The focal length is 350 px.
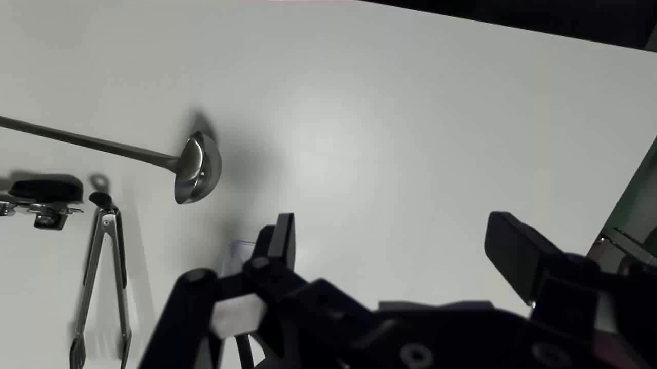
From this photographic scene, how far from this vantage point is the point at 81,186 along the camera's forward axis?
0.446m

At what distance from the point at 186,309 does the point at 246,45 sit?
1.212 ft

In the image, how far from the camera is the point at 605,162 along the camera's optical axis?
0.572 metres

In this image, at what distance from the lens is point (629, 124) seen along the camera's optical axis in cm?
54.5

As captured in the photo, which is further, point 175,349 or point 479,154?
point 479,154

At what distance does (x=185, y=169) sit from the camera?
0.391 metres

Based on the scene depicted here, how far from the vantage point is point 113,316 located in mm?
545

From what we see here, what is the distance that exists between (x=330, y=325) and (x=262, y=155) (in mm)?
399

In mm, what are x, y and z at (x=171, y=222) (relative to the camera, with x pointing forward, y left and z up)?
(490, 212, -54)

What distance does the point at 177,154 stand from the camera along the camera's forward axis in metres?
0.448

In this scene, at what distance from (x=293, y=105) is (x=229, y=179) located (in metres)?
0.132

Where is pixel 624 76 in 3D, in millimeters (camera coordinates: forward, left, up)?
(505, -433, 155)

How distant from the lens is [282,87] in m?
0.431

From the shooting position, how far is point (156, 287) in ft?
1.757

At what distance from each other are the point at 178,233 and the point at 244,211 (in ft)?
0.324

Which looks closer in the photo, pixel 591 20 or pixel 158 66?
pixel 158 66

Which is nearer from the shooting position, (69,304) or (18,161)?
(18,161)
